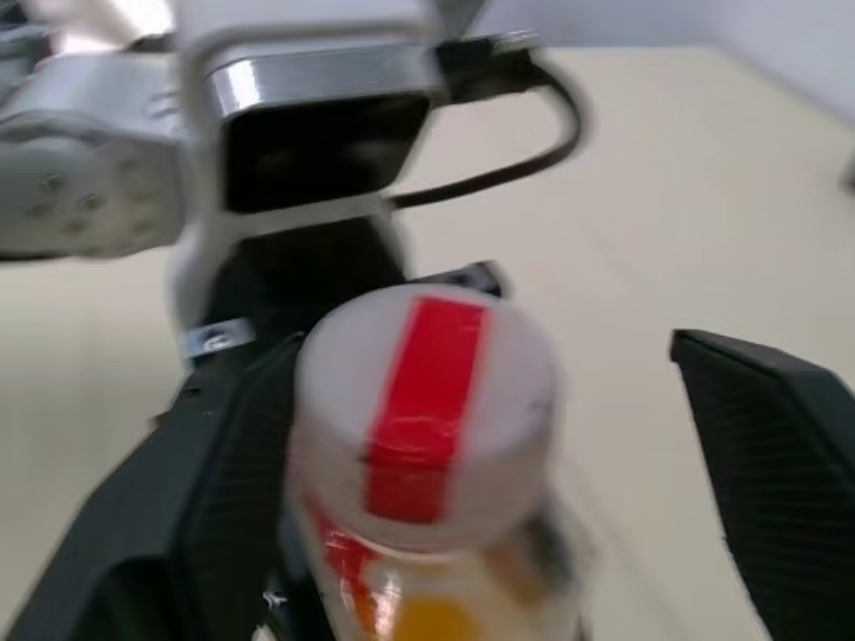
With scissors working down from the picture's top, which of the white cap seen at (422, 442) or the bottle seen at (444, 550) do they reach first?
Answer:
the white cap
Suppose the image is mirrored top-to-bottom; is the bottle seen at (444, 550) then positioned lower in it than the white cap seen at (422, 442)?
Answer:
no
